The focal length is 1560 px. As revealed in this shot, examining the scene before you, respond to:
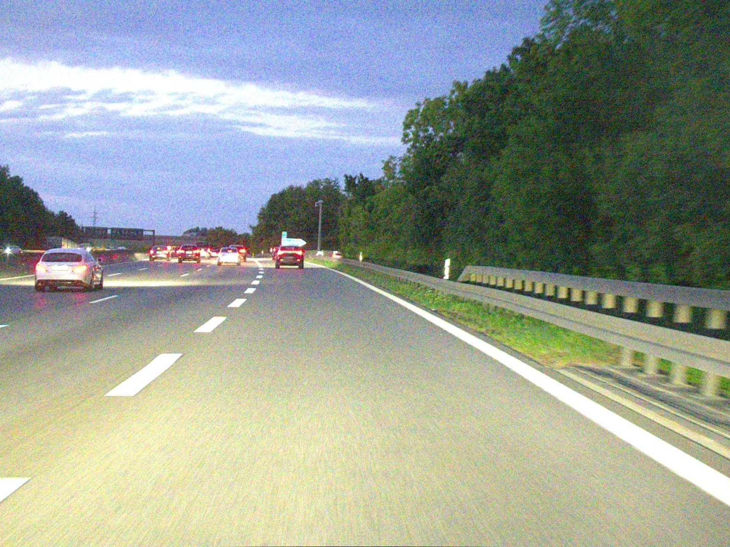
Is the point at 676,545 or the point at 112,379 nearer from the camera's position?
the point at 676,545

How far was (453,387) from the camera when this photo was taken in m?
17.1

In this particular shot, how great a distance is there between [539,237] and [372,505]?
3468 cm

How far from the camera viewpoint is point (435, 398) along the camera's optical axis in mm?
15817

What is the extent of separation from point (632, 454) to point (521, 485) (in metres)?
1.74

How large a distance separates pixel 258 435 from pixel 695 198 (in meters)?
20.8

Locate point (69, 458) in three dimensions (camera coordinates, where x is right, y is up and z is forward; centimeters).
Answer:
(-213, -133, 1128)

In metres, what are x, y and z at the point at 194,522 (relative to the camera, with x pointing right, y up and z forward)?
(-0.96, -1.39, 8.79)

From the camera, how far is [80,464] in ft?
35.9

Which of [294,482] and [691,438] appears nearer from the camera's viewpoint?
[294,482]

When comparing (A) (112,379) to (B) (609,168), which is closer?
(A) (112,379)

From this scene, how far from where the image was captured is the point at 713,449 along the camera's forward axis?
1196 cm

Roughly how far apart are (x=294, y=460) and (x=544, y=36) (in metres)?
39.4

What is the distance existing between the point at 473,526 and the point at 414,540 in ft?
1.80

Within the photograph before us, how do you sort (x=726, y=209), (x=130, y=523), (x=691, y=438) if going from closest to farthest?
(x=130, y=523) → (x=691, y=438) → (x=726, y=209)

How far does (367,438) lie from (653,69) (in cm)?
2534

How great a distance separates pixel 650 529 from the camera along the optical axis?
8618mm

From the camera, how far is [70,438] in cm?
1241

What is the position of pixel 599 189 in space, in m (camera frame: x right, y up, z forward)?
(5.25, 1.87, 35.10)

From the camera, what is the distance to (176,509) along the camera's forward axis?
9.08 metres

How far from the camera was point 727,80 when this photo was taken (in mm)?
28801

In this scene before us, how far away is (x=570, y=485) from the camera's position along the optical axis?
10209 millimetres

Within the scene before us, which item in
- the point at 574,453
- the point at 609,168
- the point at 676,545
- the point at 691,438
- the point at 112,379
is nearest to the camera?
the point at 676,545
